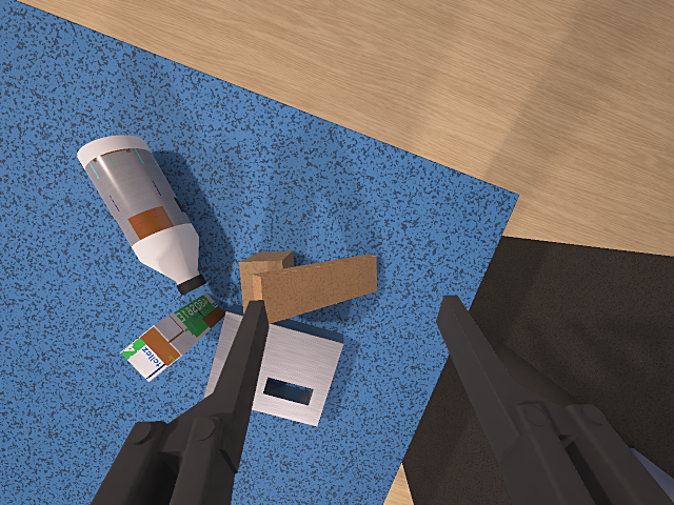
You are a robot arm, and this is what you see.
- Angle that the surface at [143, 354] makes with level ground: 0°
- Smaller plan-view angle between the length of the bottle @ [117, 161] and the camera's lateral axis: 64°
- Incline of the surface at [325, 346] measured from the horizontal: 0°
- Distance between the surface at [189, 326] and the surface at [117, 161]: 18.5 cm
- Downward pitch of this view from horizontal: 82°
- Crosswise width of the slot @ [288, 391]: 2.4 cm
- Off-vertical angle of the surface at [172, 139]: 90°
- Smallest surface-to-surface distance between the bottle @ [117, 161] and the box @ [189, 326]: 1.2 cm
